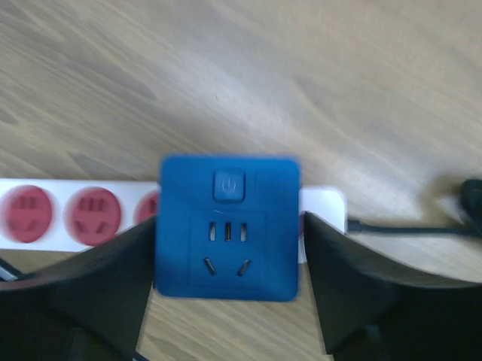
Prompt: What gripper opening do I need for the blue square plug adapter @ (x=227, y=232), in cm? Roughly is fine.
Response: 6 centimetres

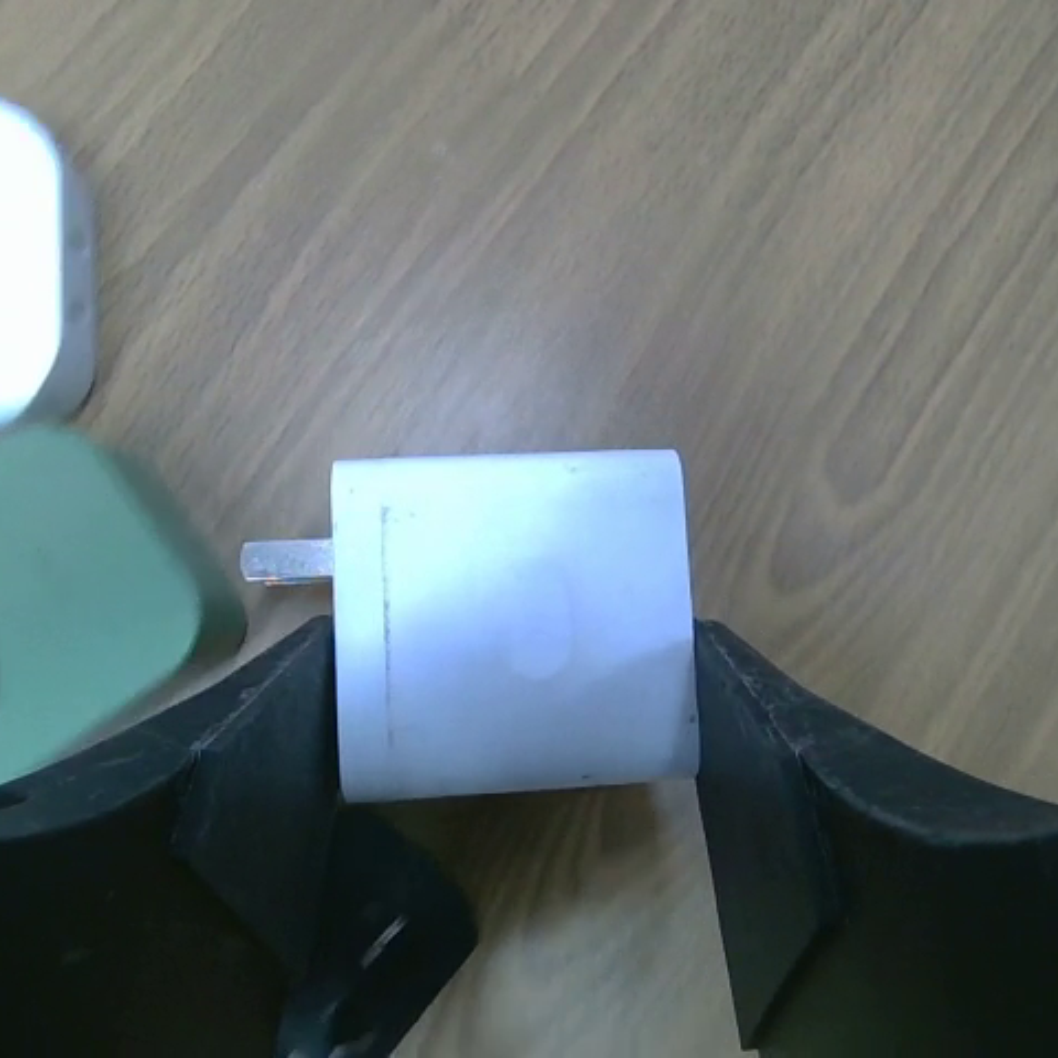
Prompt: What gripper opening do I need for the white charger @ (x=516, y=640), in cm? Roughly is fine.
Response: 5 centimetres

